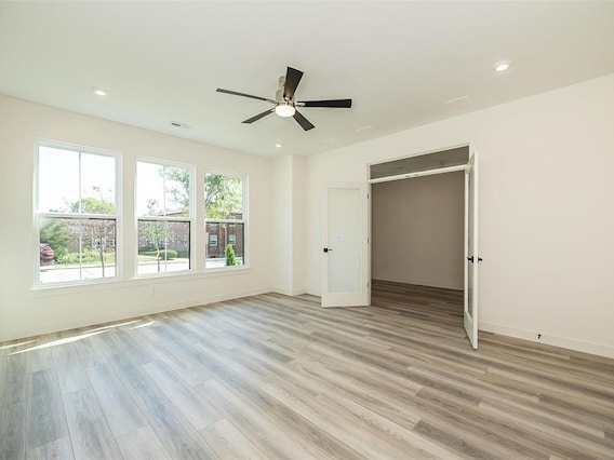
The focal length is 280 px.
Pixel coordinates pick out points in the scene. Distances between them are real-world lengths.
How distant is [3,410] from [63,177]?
2979 millimetres

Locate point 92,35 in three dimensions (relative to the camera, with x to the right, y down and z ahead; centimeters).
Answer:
(-178, -162, 233)

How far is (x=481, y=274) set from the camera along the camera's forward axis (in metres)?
3.70

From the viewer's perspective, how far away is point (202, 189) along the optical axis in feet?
17.1

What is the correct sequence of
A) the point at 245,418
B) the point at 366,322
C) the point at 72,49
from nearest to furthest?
the point at 245,418
the point at 72,49
the point at 366,322

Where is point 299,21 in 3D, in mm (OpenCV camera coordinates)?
(-51, -1627, 2158)

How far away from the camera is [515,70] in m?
2.79

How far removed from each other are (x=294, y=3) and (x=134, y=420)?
10.4 ft

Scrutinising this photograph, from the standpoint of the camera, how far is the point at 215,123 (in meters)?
4.18

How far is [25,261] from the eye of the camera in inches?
139

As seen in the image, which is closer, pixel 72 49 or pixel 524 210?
pixel 72 49

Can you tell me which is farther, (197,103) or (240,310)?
(240,310)

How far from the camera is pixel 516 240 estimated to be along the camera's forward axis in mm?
3430

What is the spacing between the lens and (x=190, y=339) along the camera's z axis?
3.44 metres

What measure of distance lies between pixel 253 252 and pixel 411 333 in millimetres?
3554

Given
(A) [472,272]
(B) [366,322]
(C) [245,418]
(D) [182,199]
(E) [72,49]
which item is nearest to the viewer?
(C) [245,418]

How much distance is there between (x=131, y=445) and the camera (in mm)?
1736

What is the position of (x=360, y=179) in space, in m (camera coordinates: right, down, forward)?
(1.01, -0.94, 5.17)

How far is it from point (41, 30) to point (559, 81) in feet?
16.3

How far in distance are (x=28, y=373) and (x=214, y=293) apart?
9.26 feet

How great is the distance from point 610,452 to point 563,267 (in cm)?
208

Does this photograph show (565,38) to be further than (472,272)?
No

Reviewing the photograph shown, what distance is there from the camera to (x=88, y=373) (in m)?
2.64
